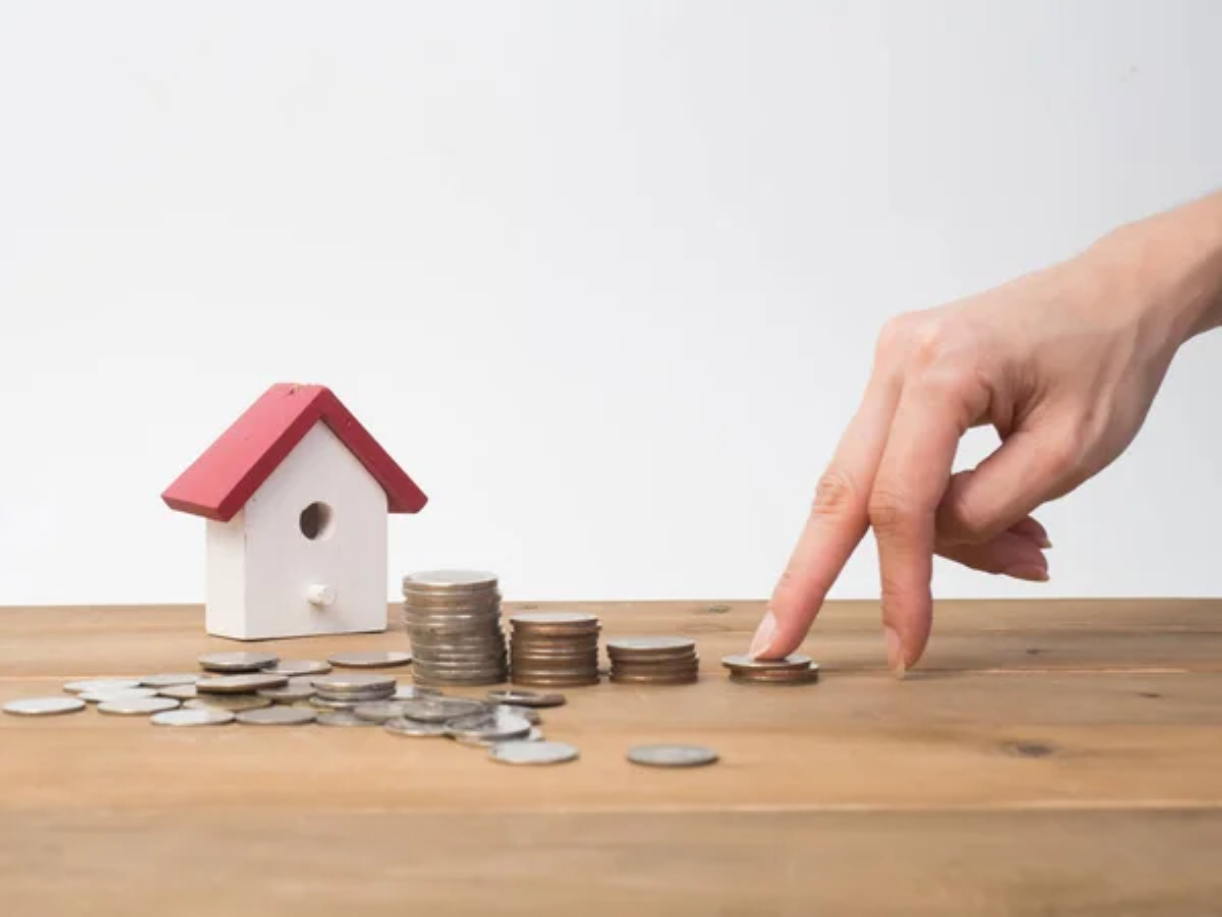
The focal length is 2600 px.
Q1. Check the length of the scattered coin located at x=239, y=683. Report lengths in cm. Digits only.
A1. 2.3

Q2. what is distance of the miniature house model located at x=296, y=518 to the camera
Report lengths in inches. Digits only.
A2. 30.9

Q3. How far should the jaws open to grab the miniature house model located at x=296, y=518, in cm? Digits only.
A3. 7.5

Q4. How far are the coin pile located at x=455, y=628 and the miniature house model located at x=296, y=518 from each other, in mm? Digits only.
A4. 133

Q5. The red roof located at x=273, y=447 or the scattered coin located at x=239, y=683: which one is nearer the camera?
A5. scattered coin

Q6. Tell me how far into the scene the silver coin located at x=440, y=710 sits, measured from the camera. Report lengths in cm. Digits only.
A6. 60.4

